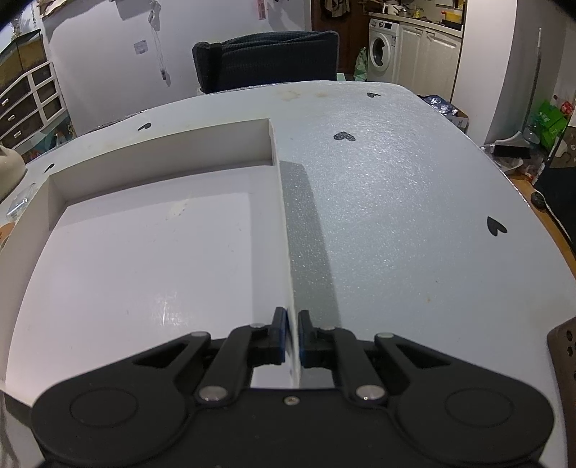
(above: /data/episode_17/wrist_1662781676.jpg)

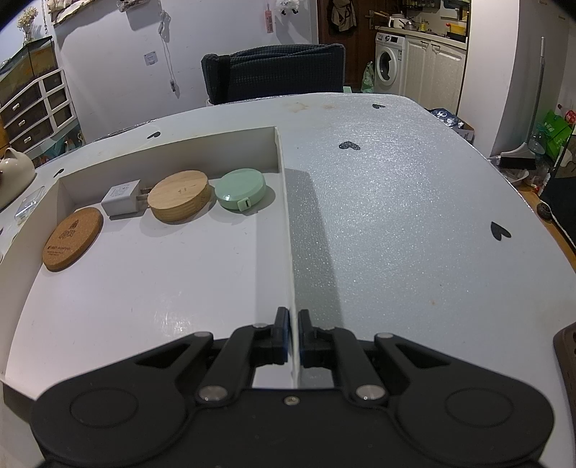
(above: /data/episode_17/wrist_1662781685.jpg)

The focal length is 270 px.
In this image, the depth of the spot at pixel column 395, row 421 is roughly 44 millimeters.
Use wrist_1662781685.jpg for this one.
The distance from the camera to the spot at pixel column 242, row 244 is 213 millimeters.
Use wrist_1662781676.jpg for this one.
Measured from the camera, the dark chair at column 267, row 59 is 525 millimeters away.
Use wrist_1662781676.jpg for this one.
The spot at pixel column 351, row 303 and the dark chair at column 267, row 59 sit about 615 millimeters from each other.
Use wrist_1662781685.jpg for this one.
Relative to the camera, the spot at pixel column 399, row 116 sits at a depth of 393 millimeters.
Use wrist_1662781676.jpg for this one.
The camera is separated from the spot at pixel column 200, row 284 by 185 millimeters.
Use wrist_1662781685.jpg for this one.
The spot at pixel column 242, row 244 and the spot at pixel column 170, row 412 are 173 millimeters apart.
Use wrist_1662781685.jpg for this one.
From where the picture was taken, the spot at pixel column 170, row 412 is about 45 millimeters away.
